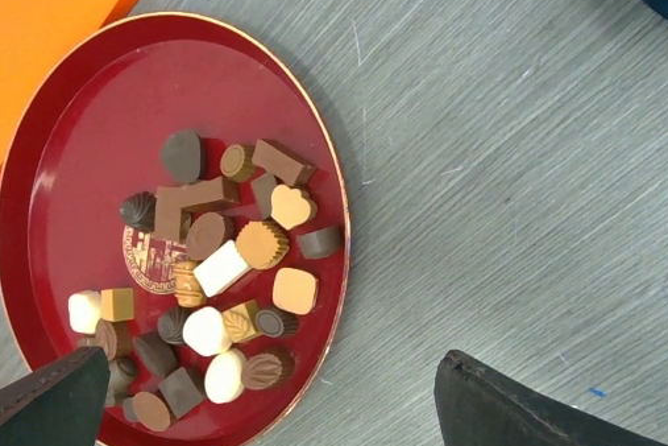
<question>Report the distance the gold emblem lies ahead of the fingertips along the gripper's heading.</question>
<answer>20.3 centimeters</answer>
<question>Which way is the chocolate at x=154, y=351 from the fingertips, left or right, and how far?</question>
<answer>8.1 centimeters left</answer>
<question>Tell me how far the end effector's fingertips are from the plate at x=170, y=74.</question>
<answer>30.5 centimeters</answer>
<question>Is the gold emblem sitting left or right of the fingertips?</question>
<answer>left</answer>
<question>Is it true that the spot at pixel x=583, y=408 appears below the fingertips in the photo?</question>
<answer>yes</answer>
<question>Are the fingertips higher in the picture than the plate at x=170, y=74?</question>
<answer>no</answer>
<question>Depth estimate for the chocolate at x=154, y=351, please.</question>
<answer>39.3 centimeters</answer>
